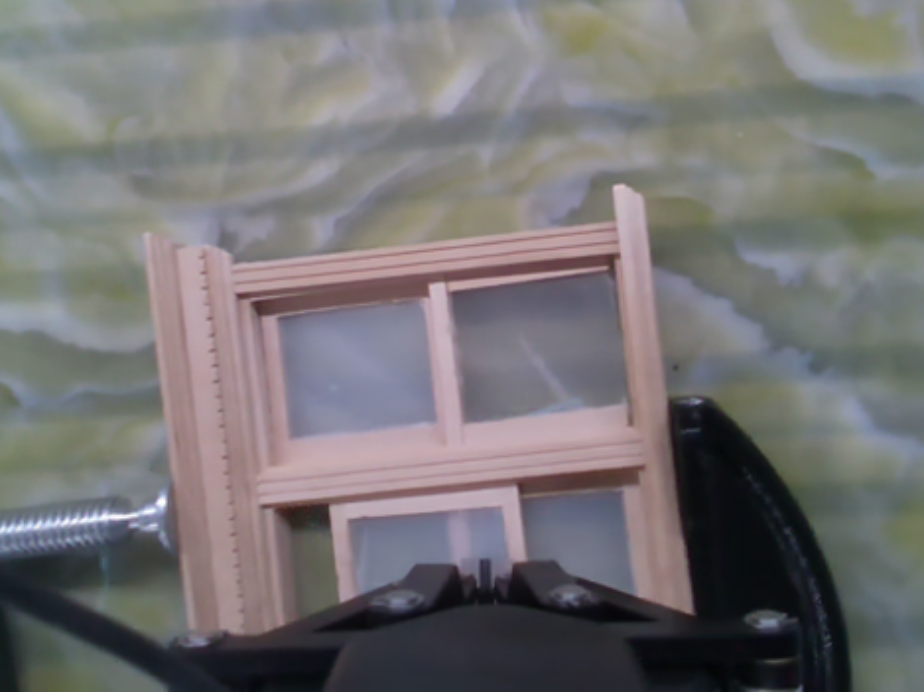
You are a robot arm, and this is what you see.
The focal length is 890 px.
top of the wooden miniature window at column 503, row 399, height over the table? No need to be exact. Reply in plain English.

Measured up from the table, the highest point of the wooden miniature window at column 503, row 399 is at 3 cm.

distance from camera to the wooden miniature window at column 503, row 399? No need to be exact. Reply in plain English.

From the look of it, the wooden miniature window at column 503, row 399 is 27 cm from the camera.

